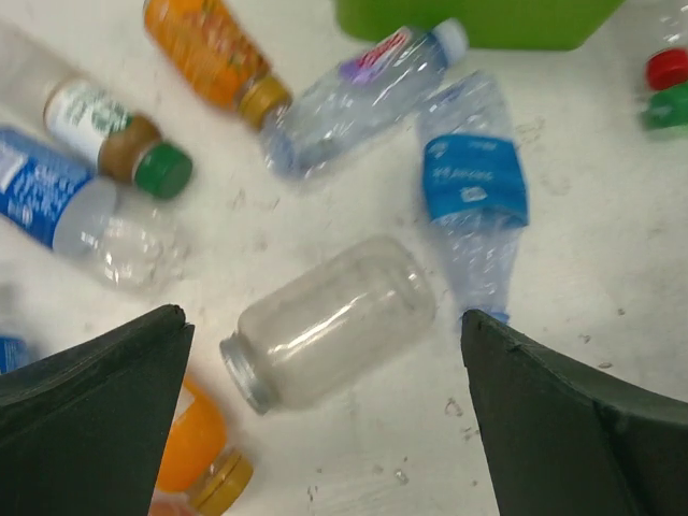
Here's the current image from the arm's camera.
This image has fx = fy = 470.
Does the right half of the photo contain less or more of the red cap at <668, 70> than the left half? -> more
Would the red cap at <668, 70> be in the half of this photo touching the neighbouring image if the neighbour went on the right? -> yes
